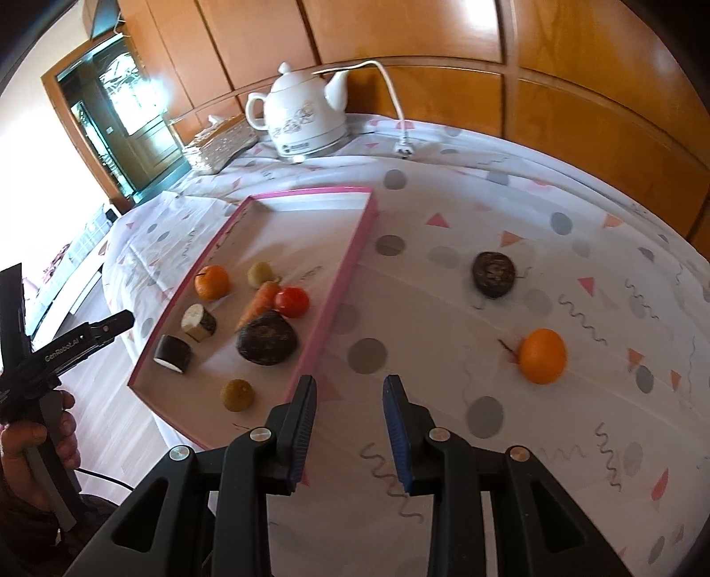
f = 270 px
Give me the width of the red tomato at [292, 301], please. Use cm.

3.1 cm

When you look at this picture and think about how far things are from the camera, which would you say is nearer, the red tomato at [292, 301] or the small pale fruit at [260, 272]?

the red tomato

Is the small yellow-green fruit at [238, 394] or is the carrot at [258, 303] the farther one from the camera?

the carrot

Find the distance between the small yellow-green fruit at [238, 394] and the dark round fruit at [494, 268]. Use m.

0.235 m

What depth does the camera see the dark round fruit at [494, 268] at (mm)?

210 mm

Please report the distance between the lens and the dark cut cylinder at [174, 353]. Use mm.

218 mm

